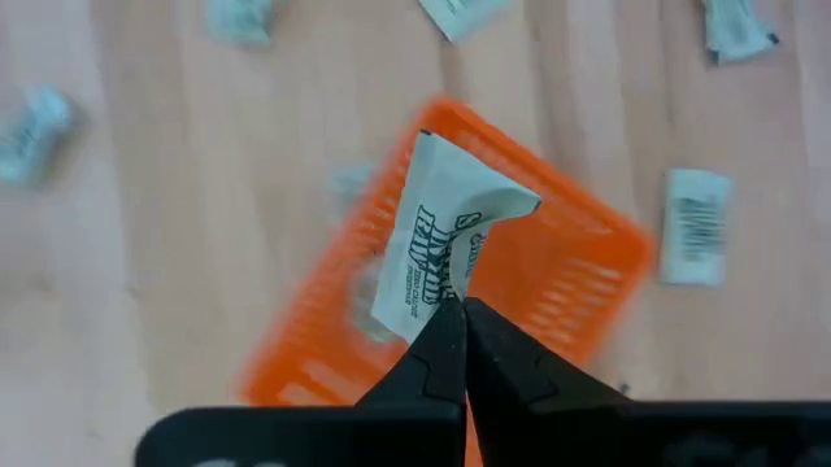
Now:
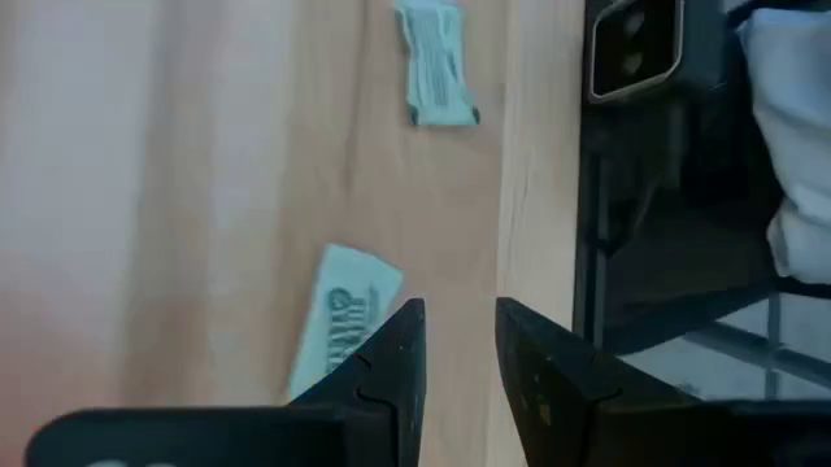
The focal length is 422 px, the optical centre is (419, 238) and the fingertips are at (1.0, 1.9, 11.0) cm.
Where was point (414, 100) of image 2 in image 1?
[714, 45]
